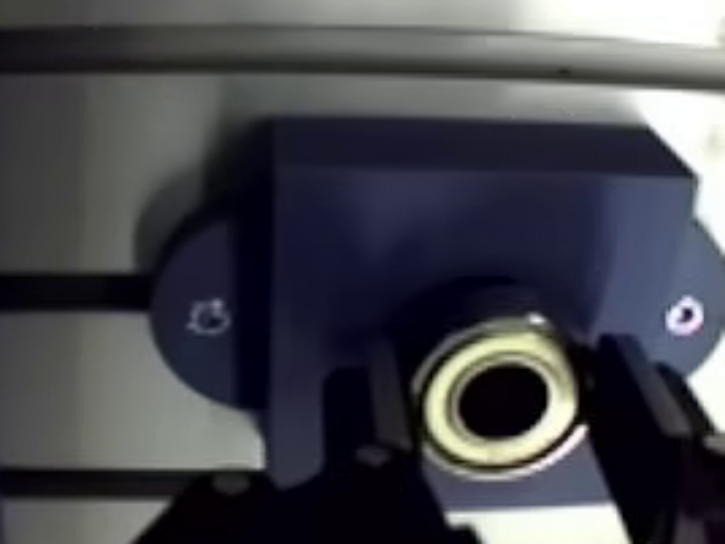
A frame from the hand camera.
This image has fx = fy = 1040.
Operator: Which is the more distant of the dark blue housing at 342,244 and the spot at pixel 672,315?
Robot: I think the spot at pixel 672,315.
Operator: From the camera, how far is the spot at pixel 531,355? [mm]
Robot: Close to 174 millimeters.
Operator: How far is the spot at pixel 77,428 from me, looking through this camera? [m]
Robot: 0.217 meters, roughly.
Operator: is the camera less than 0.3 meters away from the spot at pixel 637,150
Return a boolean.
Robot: True
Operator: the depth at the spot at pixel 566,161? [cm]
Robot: About 17.9 centimeters.
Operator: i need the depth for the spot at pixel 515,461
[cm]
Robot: Looks like 18.1 centimeters.
